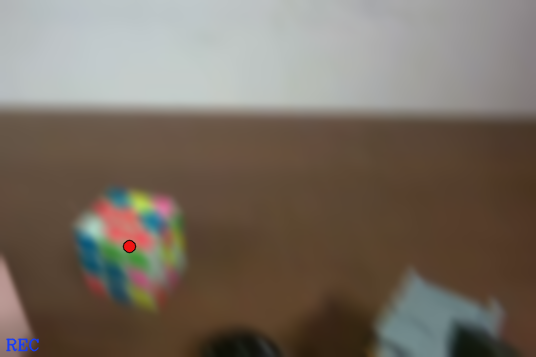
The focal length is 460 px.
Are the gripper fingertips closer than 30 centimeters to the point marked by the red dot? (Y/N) Y
